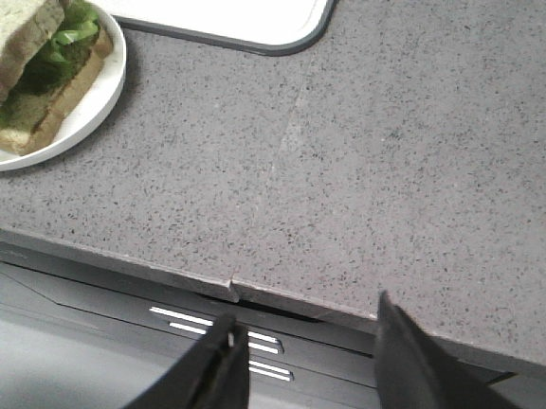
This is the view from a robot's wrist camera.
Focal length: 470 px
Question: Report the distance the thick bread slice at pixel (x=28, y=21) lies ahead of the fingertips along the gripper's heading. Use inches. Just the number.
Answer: 10.2

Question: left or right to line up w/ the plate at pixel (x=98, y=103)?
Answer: left

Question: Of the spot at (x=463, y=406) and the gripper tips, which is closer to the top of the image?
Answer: the gripper tips

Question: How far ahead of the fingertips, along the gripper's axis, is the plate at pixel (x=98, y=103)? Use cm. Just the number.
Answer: 28.9

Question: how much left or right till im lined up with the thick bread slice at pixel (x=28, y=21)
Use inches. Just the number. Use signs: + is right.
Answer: -7.7

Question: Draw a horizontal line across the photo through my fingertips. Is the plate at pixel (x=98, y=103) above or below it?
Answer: above

